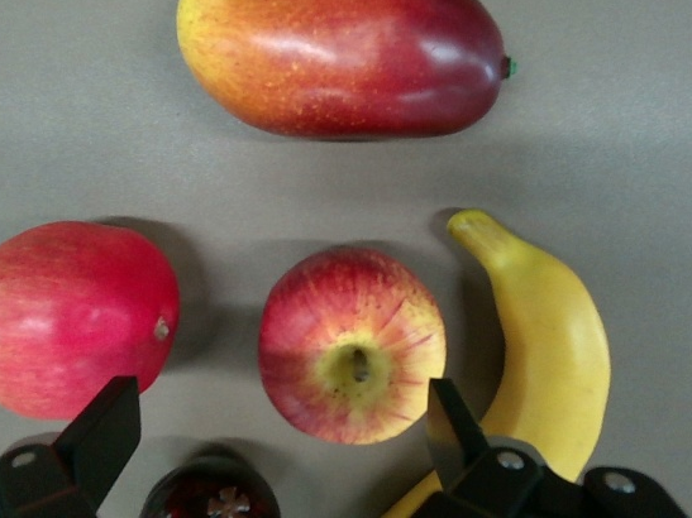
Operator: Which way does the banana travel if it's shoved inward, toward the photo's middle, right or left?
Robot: Left.
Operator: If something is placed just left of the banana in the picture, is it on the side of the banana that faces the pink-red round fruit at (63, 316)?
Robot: Yes.
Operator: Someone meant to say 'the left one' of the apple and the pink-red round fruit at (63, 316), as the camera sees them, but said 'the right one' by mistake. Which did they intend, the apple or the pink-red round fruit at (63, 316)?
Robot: The pink-red round fruit.
